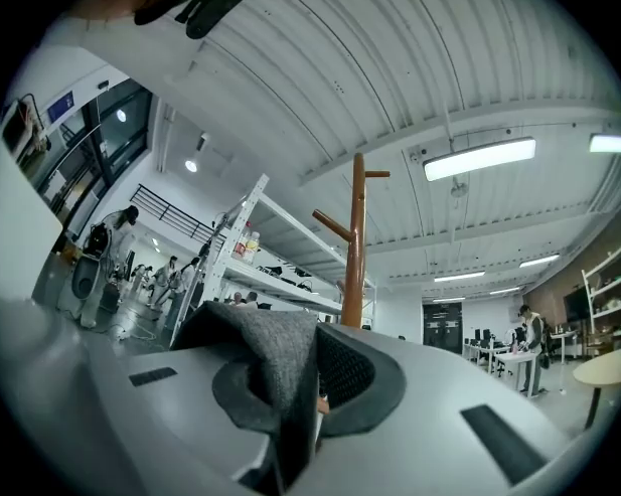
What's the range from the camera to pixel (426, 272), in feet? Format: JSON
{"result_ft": 11.6}
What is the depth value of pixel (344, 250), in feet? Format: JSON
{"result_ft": 10.9}
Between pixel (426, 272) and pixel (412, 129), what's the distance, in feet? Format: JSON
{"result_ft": 12.4}
